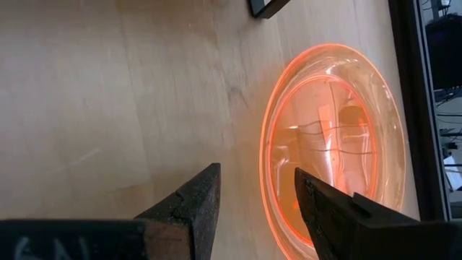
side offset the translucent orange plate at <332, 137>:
Right: 6.0 cm
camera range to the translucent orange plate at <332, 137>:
16.7 cm
